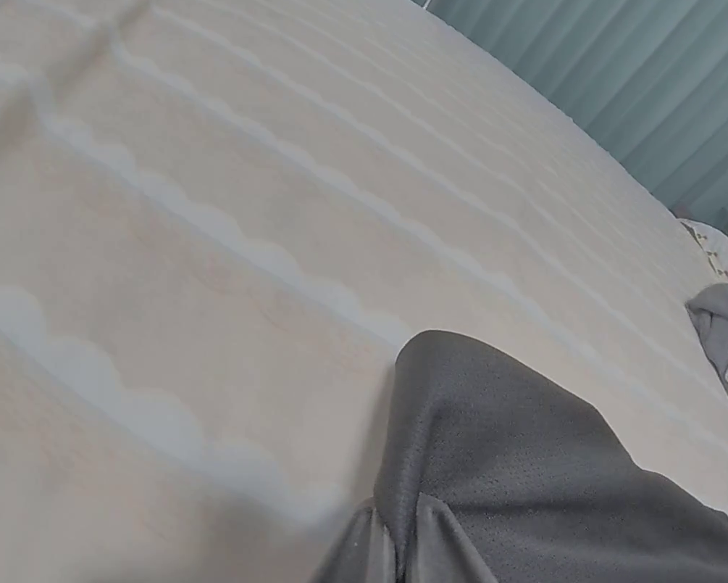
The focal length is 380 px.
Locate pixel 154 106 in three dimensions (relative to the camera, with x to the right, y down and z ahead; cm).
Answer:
(-11.1, -9.8, 17.6)

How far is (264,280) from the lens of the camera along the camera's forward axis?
0.145 m

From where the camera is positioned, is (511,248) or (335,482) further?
(511,248)

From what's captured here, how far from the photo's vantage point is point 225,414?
0.357 feet

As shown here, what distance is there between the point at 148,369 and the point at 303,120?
18.4 centimetres

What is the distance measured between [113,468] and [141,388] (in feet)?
0.081

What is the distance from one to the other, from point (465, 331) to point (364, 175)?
0.363ft

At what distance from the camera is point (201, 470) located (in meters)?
0.096

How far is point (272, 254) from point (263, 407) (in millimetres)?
65

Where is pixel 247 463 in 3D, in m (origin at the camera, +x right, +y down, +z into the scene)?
(-0.035, 0.050, 0.102)

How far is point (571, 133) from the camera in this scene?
0.819 metres

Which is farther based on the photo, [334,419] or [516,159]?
[516,159]

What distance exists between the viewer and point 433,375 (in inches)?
4.90

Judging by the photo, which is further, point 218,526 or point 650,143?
point 650,143

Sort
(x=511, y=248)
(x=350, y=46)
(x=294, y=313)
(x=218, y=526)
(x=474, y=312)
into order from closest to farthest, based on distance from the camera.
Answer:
1. (x=218, y=526)
2. (x=294, y=313)
3. (x=474, y=312)
4. (x=511, y=248)
5. (x=350, y=46)

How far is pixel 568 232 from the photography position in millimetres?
340

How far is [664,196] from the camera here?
1.341 metres

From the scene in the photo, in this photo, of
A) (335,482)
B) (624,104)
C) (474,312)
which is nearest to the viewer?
(335,482)

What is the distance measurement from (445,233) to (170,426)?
180mm

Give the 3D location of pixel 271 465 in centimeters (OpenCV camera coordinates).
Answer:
(-2.8, 5.2, 10.5)

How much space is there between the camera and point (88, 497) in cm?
7.7

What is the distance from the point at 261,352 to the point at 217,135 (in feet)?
0.408

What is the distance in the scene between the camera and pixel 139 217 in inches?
5.32
